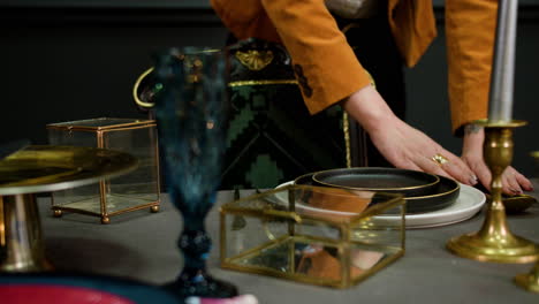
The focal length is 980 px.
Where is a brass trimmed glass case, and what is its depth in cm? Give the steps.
Pixel: (312, 234)
Edge pixels: (220, 236), (404, 232)
Span in the image = √((404 − 220)² + (236 − 232)²) = 184 px
Real span ≈ 19.8 cm
Depth = focal length × real span / span in the image = 980 × 19.8 / 184 = 105.5 cm
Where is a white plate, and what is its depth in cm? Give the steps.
Pixel: (435, 217)
Edge pixels: (281, 198), (484, 203)
Span in the image = √((484 − 281)² + (203 − 198)²) = 203 px
Real span ≈ 24.8 cm
Depth = focal length × real span / span in the image = 980 × 24.8 / 203 = 119.7 cm
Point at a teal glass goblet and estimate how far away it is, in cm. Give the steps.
Pixel: (192, 153)
Edge pixels: (188, 47), (202, 296)
Span in the image = √((202 − 188)² + (296 − 47)²) = 249 px
Real span ≈ 23.4 cm
Depth = focal length × real span / span in the image = 980 × 23.4 / 249 = 92.1 cm
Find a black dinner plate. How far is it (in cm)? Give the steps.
Pixel: (416, 202)
Edge pixels: (294, 182), (456, 198)
Span in the image = √((456 − 294)² + (198 − 182)²) = 163 px
Real span ≈ 19.8 cm
Depth = focal length × real span / span in the image = 980 × 19.8 / 163 = 119.0 cm
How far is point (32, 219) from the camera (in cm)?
104.3
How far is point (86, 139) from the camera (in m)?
1.25
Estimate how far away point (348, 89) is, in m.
1.75
